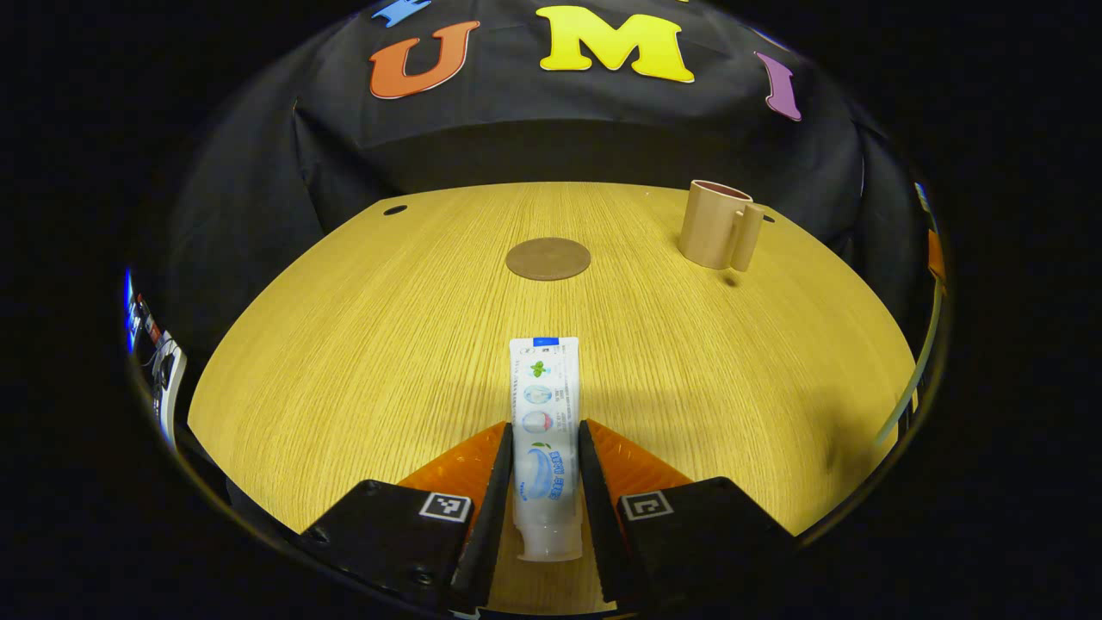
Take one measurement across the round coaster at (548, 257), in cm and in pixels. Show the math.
True size ~ 9.2 cm
Opposite edges: (505, 259), (590, 259)
Apparent size = 590 - 505 = 85 px
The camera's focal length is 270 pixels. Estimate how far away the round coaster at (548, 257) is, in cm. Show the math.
Distance from the camera = focal length * true size / apparent size = 270 * 9.2 / 85 = 29.2 cm
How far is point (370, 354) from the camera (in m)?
0.193
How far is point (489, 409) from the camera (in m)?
0.161
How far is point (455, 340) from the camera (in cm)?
20.5
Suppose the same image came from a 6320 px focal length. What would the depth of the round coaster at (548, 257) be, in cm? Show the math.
Distance from the camera = focal length * true size / apparent size = 6320 * 9.2 / 85 = 684.0 cm
